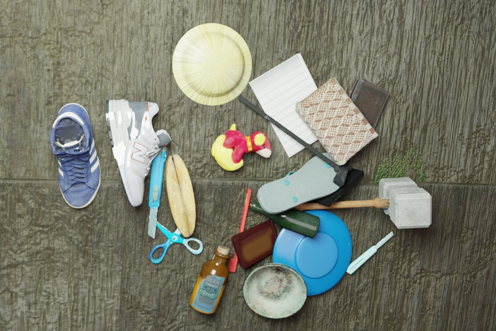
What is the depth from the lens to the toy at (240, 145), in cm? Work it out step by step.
Edges: (211, 147), (271, 147)
True size parallel to the image plane ~ 14.0 cm
Size in the image = 271 - 211 = 60 px
Focal length ~ 480 px
Distance = focal length * true size / size in the image = 480 * 14.0 / 60 = 112.0 cm
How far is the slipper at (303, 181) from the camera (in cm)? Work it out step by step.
Edges: (262, 208), (333, 168)
True size parallel to the image plane ~ 19.5 cm
Size in the image = sqrt((333 - 262)**2 + (208 - 168)**2) = 81 px
Distance = focal length * true size / size in the image = 480 * 19.5 / 81 = 115.6 cm
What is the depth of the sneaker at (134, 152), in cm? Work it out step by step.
Edges: (107, 100), (142, 203)
True size parallel to the image plane ~ 23.5 cm
Size in the image = sqrt((142 - 107)**2 + (203 - 100)**2) = 109 px
Distance = focal length * true size / size in the image = 480 * 23.5 / 109 = 103.5 cm
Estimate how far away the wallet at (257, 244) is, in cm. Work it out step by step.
Edges: (235, 253), (277, 234)
True size parallel to the image plane ~ 11.3 cm
Size in the image = sqrt((277 - 235)**2 + (253 - 234)**2) = 46 px
Distance = focal length * true size / size in the image = 480 * 11.3 / 46 = 117.9 cm
